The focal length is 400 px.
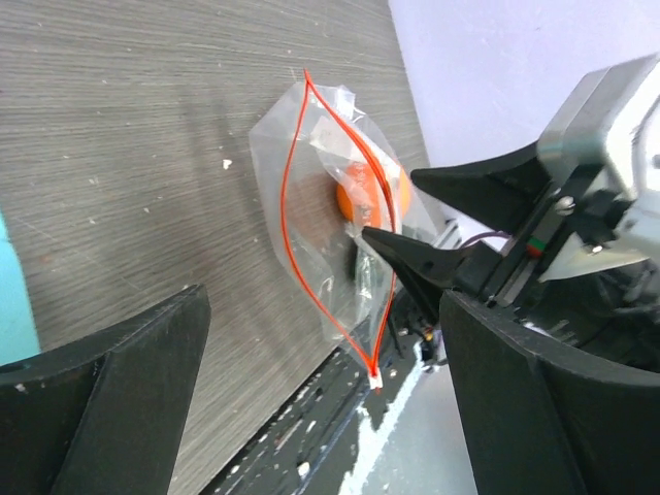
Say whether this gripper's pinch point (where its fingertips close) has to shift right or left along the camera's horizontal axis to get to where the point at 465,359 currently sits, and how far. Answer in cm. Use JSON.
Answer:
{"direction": "right", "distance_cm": 4.3}

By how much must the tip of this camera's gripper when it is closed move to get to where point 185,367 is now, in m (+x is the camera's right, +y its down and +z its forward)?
(-0.042, 0.019, -0.026)

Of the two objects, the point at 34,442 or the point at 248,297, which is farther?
the point at 248,297

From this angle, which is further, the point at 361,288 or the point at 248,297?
the point at 361,288

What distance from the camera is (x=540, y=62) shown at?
663 mm

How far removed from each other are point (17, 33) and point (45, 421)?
223 millimetres

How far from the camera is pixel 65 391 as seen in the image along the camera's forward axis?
0.07 meters

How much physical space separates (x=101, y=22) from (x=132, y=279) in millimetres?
156

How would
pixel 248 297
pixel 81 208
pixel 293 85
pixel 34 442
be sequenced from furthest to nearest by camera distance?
pixel 293 85 → pixel 248 297 → pixel 81 208 → pixel 34 442

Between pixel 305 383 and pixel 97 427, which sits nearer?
pixel 97 427

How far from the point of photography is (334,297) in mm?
406

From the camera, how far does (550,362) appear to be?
0.263ft

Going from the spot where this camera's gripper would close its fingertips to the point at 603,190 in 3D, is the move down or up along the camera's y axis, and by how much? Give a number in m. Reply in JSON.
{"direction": "up", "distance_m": 0.035}

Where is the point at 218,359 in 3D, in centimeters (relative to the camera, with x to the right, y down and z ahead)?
(-7.6, 7.5, 27.4)

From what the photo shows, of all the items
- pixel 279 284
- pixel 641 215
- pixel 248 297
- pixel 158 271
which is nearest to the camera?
pixel 641 215

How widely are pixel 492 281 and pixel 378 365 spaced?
306 millimetres

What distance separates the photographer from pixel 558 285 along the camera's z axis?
188 millimetres

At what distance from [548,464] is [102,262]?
221 millimetres

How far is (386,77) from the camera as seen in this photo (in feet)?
2.07

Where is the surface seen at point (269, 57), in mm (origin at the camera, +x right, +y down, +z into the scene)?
(-57, -180, 377)

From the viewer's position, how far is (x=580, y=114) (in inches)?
5.03

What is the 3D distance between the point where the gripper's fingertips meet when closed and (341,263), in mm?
280

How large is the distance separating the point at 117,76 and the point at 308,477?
32.4 cm

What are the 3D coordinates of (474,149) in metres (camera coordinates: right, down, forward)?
(0.270, -0.187, 0.752)

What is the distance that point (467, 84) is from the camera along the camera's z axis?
0.72 m

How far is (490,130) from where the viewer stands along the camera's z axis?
28.75 inches

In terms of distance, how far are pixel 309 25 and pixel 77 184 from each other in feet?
1.12
